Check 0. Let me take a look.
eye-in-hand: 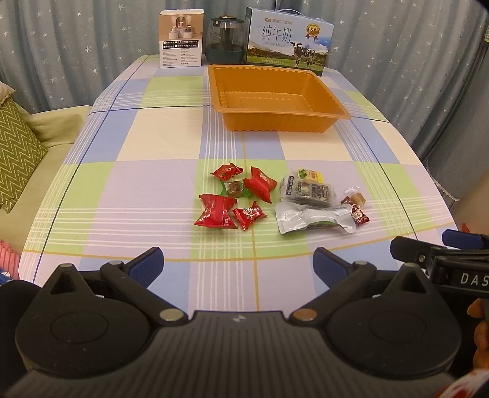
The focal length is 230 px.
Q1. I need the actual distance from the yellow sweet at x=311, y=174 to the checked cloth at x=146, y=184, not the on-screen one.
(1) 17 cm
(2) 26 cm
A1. 2

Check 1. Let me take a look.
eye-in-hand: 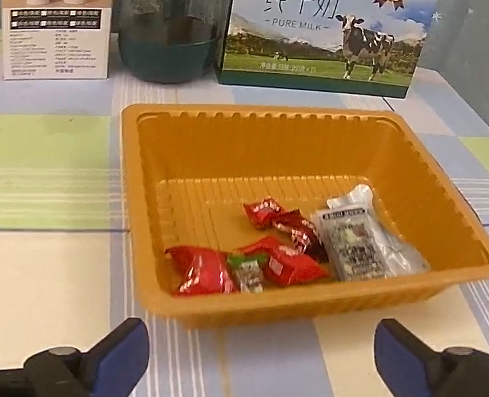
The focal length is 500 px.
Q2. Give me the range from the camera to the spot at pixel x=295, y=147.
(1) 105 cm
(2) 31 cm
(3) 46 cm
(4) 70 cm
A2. 3

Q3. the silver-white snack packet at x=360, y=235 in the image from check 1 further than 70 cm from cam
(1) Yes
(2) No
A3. 2

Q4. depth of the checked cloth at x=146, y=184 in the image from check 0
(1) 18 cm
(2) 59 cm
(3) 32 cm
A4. 3

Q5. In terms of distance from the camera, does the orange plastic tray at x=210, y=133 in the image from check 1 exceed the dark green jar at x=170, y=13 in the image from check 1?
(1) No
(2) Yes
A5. 1

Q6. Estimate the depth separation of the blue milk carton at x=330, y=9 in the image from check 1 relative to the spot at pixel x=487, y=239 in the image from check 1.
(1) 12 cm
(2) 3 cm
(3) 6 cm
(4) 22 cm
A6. 4

